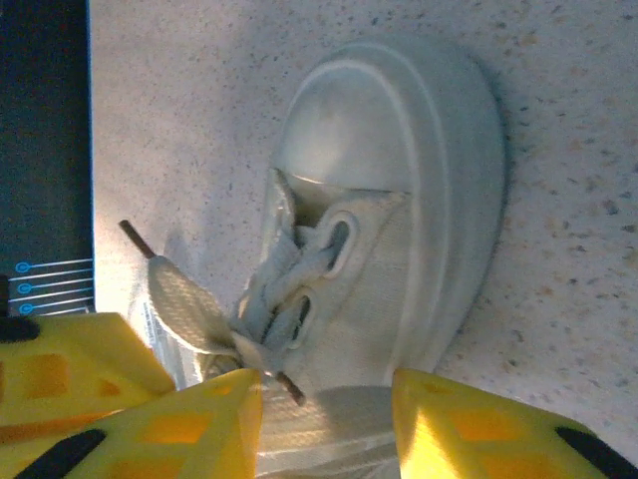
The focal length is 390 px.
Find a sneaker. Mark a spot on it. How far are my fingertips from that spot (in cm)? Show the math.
Where the fingertips would meet: at (326, 388), depth ≈ 9.3 cm
Sneaker: at (384, 197), depth ≈ 11.7 cm
Forward = object depth - fingertip depth = 11.7 - 9.3 = 2.4 cm
Right of the fingertips ≈ 1.8 cm
Down from the fingertips ≈ -4.8 cm
Distance = √(forward² + right² + down²) = √(2.4² + 1.8² + (-4.8)²) = 5.7 cm
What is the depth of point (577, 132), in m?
0.119
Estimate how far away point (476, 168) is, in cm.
11.9
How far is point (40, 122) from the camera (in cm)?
56.8
